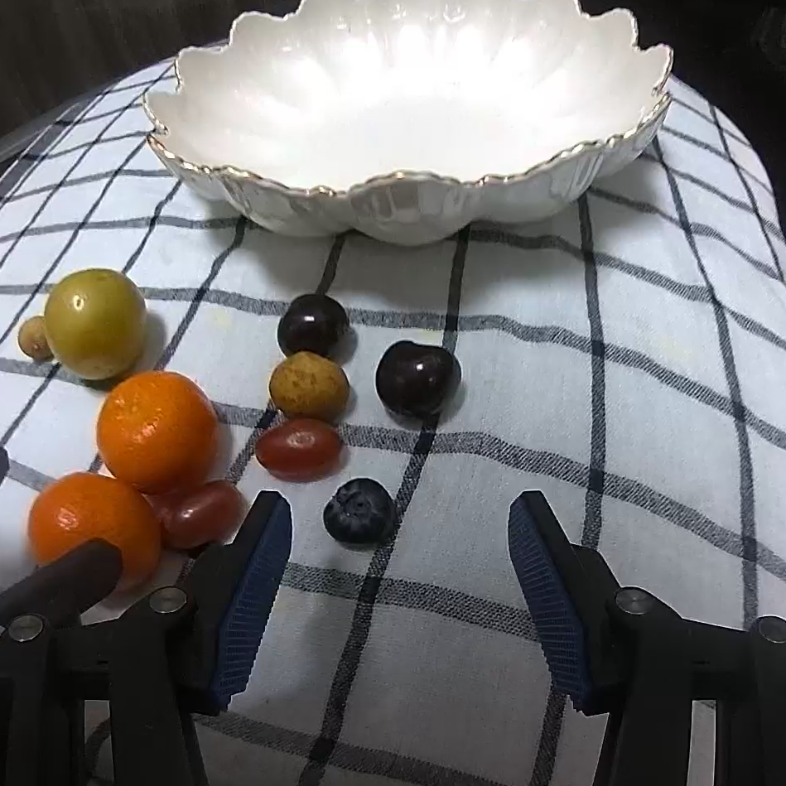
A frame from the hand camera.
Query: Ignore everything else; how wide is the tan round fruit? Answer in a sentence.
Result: It measures about 2.9 cm.
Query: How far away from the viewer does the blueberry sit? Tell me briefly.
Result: 15.1 cm from the camera.
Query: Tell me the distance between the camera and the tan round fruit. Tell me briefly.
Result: 17.0 cm from the camera.
